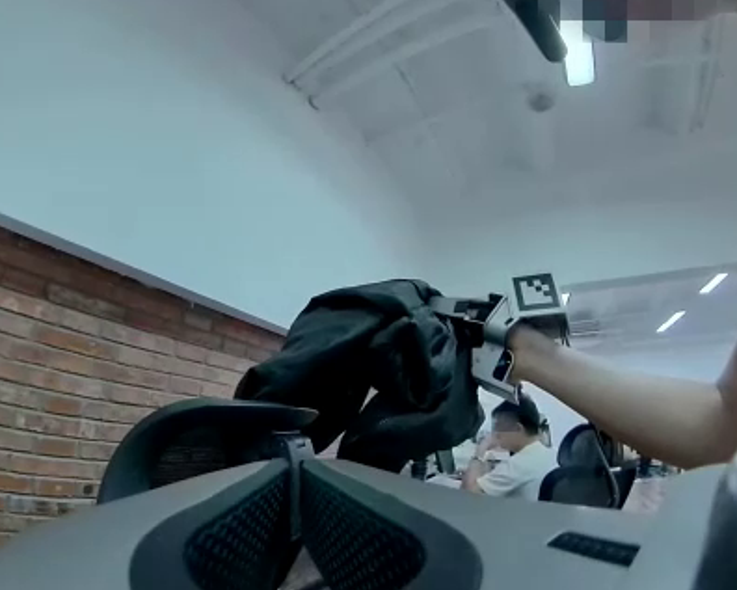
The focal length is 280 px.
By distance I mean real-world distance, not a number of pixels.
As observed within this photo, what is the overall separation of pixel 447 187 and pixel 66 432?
121.38 inches

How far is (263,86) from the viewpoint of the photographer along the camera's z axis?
116.3 centimetres

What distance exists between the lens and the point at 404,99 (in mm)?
1815

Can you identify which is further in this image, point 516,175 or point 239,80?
point 516,175

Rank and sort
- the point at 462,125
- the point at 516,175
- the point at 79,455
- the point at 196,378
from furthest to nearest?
the point at 516,175, the point at 462,125, the point at 196,378, the point at 79,455

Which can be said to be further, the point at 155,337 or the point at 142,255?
the point at 155,337

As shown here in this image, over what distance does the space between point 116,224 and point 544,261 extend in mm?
2899

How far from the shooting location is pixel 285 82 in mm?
1324

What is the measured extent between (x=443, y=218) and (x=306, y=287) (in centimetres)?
210.7

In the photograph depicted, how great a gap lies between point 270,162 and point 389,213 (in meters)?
1.270

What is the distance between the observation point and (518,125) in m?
2.063

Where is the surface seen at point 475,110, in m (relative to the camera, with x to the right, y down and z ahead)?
(0.852, -1.361, 1.967)

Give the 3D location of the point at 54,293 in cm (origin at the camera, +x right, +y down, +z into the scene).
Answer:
(-79.8, -2.8, 44.3)

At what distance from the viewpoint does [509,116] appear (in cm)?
198.0

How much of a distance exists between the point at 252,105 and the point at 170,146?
533 mm

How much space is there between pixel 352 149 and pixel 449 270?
1.407 meters

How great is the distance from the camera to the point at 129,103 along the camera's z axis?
58.6 centimetres

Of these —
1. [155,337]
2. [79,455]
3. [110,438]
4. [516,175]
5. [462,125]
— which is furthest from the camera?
[516,175]

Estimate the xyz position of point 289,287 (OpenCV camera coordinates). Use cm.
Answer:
(-32.2, -3.4, 112.7)

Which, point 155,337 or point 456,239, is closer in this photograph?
point 155,337

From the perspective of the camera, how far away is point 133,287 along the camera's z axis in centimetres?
65.0

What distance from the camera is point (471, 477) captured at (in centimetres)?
119.0

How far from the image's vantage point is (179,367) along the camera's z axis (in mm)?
749
